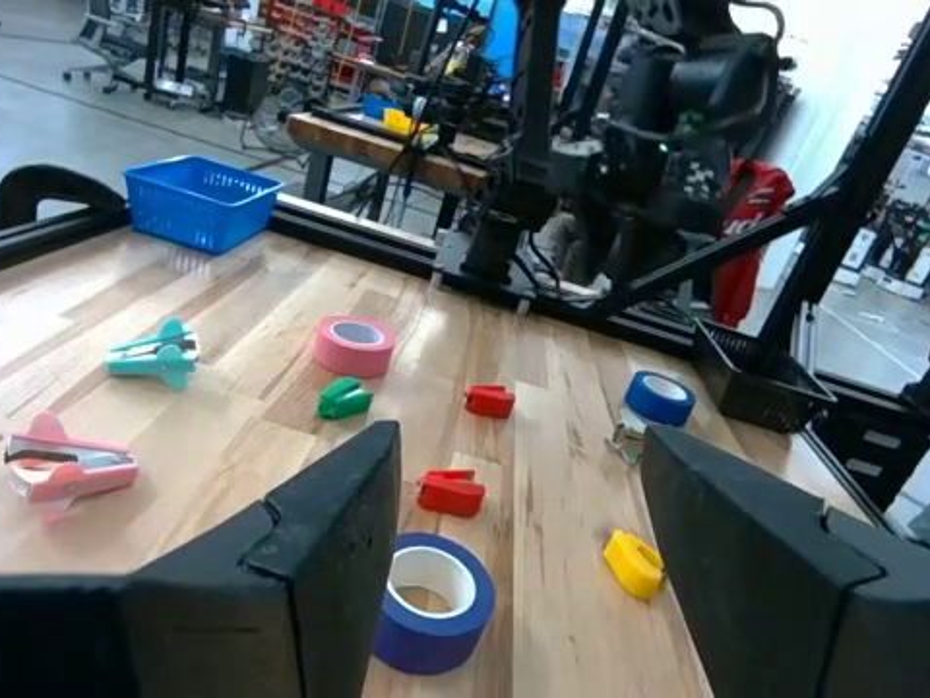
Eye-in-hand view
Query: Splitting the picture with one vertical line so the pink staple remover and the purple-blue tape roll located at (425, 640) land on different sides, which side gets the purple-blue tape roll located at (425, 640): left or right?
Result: right
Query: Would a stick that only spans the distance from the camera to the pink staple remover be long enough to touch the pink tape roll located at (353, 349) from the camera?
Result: no
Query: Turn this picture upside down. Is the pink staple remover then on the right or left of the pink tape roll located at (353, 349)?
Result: right
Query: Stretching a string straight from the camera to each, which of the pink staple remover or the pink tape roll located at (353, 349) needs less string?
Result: the pink staple remover
